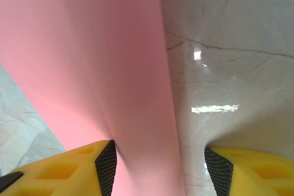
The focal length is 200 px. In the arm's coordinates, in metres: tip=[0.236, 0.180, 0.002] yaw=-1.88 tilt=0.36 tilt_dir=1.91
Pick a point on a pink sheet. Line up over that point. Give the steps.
Pink sheet: pixel (87, 53)
Where the gripper would land: (164, 149)
Gap right in the picture ≈ -0.025 m
Gap up in the picture ≈ 0.051 m
Picture right, in the arm's axes = (cos(yaw), sin(yaw)) = (cos(-1.88), sin(-1.88)) = (-0.304, -0.953)
Picture up, in the arm's axes = (-sin(yaw), cos(yaw)) = (0.953, -0.304)
Move = gap right × picture right + gap up × picture up = -0.025 × (-0.304, -0.953) + 0.051 × (0.953, -0.304) = (0.056, 0.008) m
New position = tip + move = (0.236, 0.180) + (0.056, 0.008) = (0.292, 0.188) m
Distance to move = √(0.056² + 0.008²) = 0.057 m
Lined up already (within 0.02 m)? 0.057 ≥ 0.02, so no
